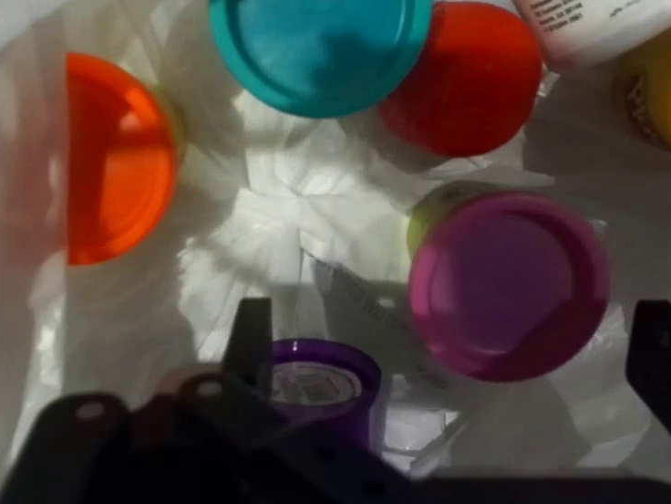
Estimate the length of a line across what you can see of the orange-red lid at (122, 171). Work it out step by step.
Actual size: about 4.3 cm
Opposite edges: (122, 70), (123, 252)
Apparent size = sqrt((123 - 122)^2 + (252 - 70)^2) = 182 px
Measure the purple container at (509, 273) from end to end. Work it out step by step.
Actual size: about 5.2 cm
Opposite edges: (409, 286), (608, 286)
Apparent size = 608 - 409 = 199 px
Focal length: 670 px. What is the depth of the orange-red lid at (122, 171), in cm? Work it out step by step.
Distance from the camera = focal length * actual size / apparent size = 670 * 4.3 / 182 = 15.8 cm
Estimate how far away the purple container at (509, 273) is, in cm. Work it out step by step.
Distance from the camera = focal length * actual size / apparent size = 670 * 5.2 / 199 = 17.5 cm
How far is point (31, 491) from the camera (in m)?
0.090
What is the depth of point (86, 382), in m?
0.226
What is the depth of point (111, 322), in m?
0.222
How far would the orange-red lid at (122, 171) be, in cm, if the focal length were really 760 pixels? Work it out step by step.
Distance from the camera = focal length * actual size / apparent size = 760 * 4.3 / 182 = 18.0 cm
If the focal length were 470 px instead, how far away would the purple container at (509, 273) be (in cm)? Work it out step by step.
Distance from the camera = focal length * actual size / apparent size = 470 * 5.2 / 199 = 12.3 cm
